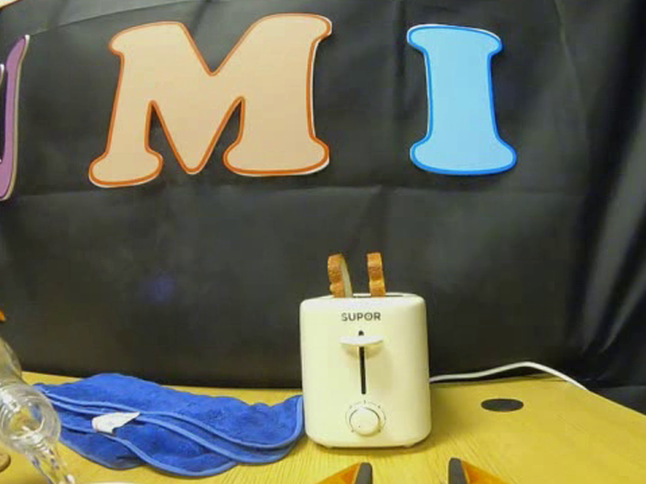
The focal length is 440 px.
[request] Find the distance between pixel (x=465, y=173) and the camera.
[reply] In camera coordinates, pixel (x=465, y=173) has a depth of 63.1 cm.
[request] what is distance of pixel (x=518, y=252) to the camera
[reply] In this image, the depth of pixel (x=518, y=252) is roughly 61.1 cm.
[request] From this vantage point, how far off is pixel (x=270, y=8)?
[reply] Pixel (x=270, y=8) appears at a camera distance of 65.5 cm.
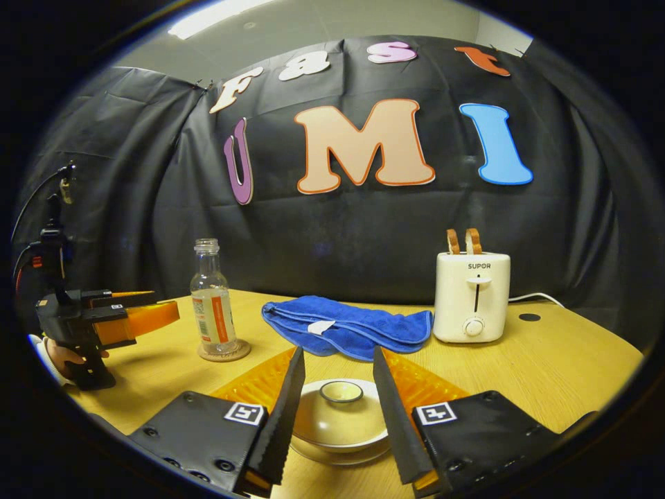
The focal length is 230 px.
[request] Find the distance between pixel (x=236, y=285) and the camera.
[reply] In camera coordinates, pixel (x=236, y=285) has a depth of 74.2 cm.
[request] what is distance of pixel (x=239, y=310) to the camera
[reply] In this image, the depth of pixel (x=239, y=310) is roughly 51.5 cm.
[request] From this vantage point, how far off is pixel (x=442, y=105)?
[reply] Pixel (x=442, y=105) appears at a camera distance of 46.6 cm.
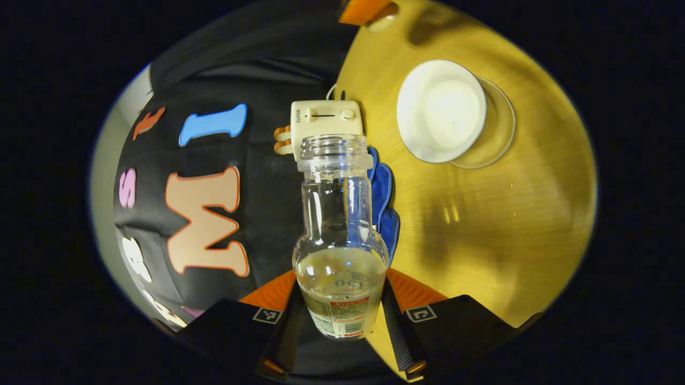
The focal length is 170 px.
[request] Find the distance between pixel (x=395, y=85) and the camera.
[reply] In camera coordinates, pixel (x=395, y=85) has a depth of 22.4 cm.
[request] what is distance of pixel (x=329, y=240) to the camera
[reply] In this image, the depth of pixel (x=329, y=240) is roughly 8.9 cm.
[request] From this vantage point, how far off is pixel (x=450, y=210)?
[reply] Pixel (x=450, y=210) appears at a camera distance of 15.6 cm.
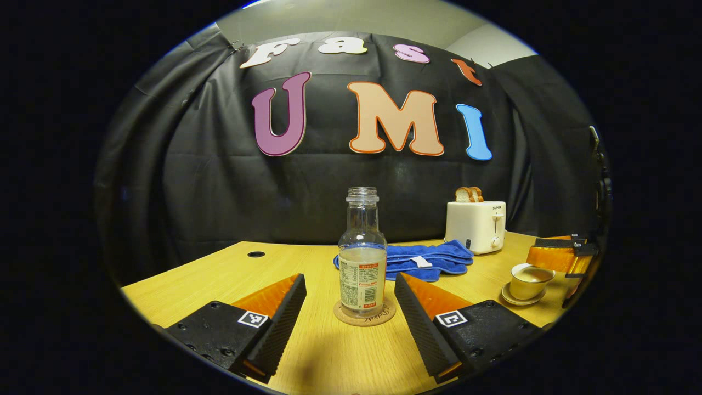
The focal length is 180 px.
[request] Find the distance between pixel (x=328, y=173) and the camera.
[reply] In camera coordinates, pixel (x=328, y=173) has a depth of 55.6 cm.
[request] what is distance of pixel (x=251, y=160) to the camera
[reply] In this image, the depth of pixel (x=251, y=160) is roughly 54.7 cm.
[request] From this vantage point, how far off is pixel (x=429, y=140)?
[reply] Pixel (x=429, y=140) appears at a camera distance of 55.0 cm.
